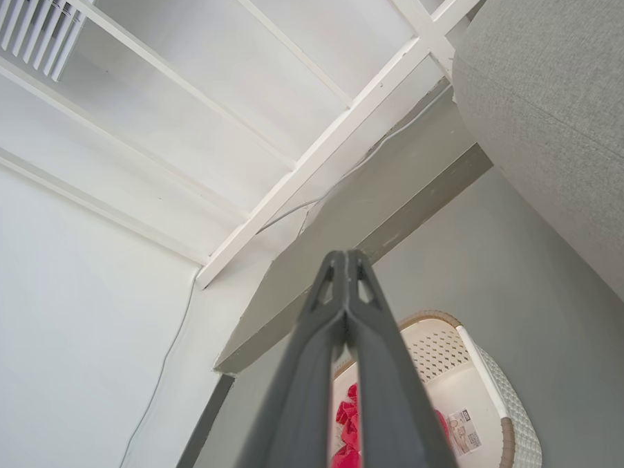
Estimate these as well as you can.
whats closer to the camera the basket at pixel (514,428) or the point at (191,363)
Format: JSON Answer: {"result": "basket at pixel (514,428)"}
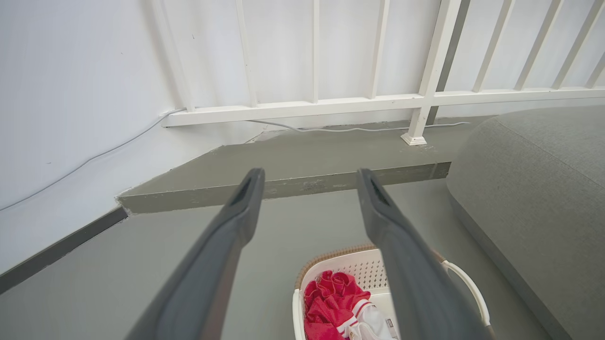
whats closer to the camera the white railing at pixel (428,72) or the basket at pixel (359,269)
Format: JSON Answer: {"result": "basket"}
